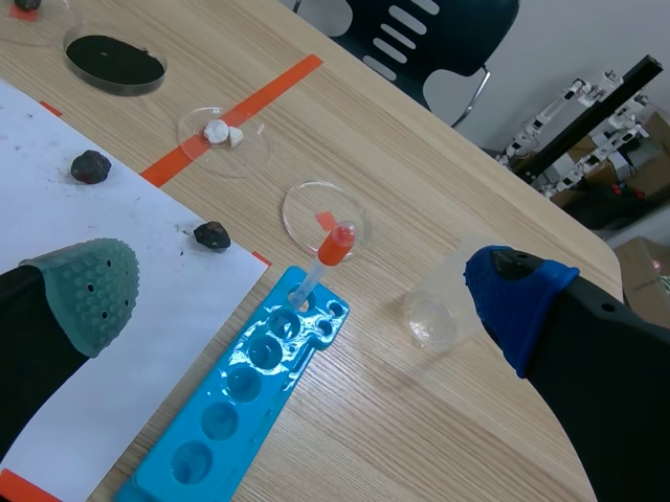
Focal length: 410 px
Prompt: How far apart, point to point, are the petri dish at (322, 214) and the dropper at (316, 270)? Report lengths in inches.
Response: 7.7 inches

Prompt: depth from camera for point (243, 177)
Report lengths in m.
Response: 0.389 meters

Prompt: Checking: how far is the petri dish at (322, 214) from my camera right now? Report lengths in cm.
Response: 40.8 centimeters

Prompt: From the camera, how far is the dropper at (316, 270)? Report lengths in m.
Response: 0.218 meters

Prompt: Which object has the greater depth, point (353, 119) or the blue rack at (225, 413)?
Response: Point (353, 119)

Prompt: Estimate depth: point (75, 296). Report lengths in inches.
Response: 3.5 inches

